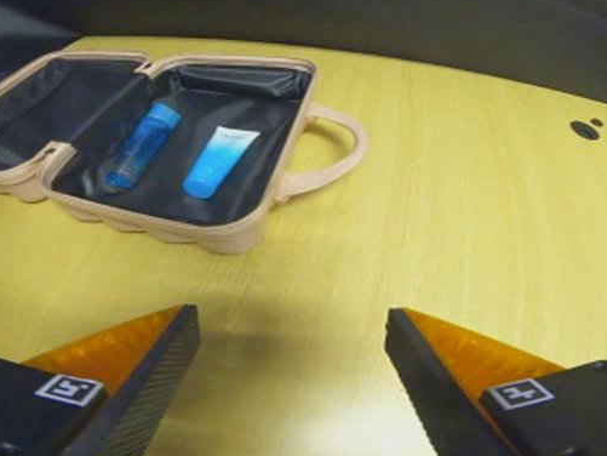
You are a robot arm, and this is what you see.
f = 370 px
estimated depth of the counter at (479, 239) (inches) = 14
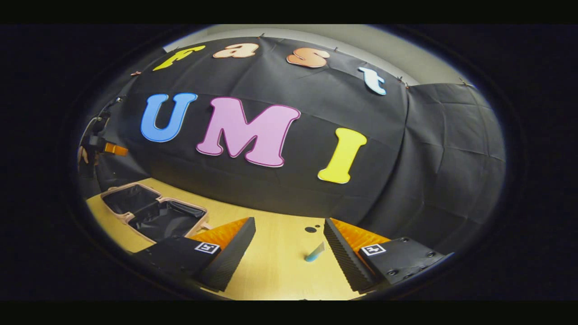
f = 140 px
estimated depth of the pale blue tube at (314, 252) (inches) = 14
